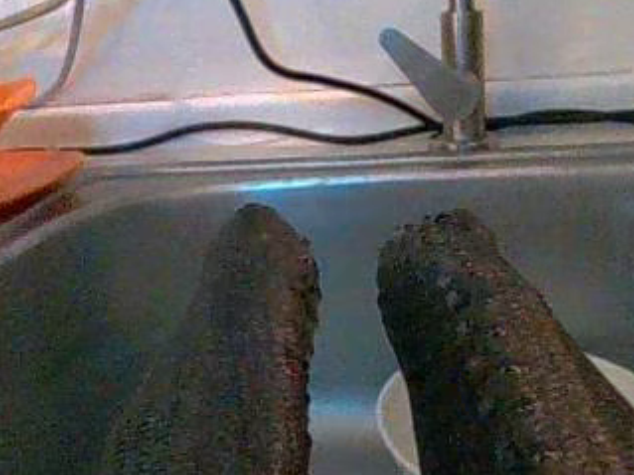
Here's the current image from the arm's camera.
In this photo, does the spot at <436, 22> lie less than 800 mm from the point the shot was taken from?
Yes.
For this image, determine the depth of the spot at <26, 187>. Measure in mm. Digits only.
435
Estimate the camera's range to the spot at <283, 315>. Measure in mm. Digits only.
78
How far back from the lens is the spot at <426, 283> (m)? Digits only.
0.09
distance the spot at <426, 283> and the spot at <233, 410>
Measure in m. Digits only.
0.03
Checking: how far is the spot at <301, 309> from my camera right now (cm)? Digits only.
8
